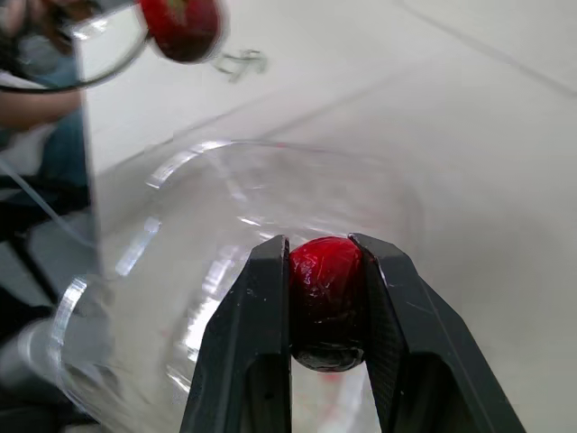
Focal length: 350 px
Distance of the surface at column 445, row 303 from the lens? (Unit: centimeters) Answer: The camera is 7 cm from the surface at column 445, row 303.
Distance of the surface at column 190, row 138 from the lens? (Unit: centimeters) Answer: The camera is 34 cm from the surface at column 190, row 138.
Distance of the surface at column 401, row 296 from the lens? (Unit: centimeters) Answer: The camera is 7 cm from the surface at column 401, row 296.
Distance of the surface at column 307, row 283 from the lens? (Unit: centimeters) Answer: The camera is 8 cm from the surface at column 307, row 283.
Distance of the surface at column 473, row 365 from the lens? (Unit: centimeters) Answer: The camera is 6 cm from the surface at column 473, row 365.
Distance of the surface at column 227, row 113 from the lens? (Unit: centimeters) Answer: The camera is 35 cm from the surface at column 227, row 113.
